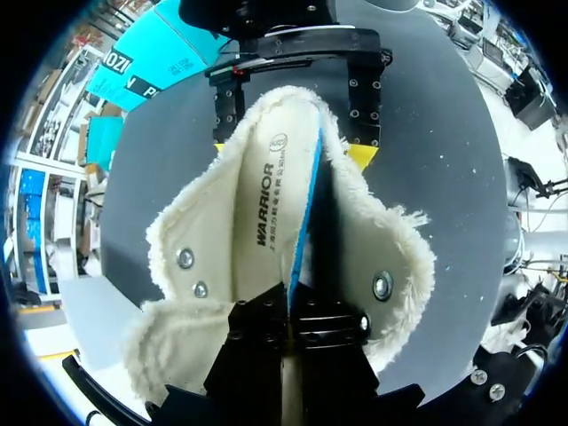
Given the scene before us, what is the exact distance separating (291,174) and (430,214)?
12.1 centimetres

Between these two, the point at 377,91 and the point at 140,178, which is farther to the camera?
the point at 140,178

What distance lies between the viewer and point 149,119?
211 mm

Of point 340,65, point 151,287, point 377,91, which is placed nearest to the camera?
point 377,91

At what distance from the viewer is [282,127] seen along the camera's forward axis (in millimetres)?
117

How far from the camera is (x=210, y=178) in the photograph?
0.09 m

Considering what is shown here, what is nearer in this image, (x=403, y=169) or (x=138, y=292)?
(x=403, y=169)

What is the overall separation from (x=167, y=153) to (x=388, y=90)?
26.3 centimetres

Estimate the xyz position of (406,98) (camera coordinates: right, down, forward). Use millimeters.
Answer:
(119, -122, 133)

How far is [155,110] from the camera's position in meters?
0.21

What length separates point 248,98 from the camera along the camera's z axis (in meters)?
0.17

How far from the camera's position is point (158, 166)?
19.1 cm

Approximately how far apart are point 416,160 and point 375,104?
70 mm

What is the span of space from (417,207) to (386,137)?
0.215 ft

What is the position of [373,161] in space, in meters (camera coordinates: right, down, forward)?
(0.069, -0.047, 0.139)

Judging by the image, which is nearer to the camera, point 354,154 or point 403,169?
point 354,154

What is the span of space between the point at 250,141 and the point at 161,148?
16.4 centimetres

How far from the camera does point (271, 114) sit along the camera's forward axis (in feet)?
0.40

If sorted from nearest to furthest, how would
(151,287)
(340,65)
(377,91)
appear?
(377,91)
(340,65)
(151,287)

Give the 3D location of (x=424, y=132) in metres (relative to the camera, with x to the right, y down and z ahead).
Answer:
(0.127, -0.080, 0.129)

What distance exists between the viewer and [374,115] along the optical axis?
0.322ft

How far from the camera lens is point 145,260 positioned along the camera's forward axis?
0.19 meters

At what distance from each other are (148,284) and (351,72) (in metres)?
0.31
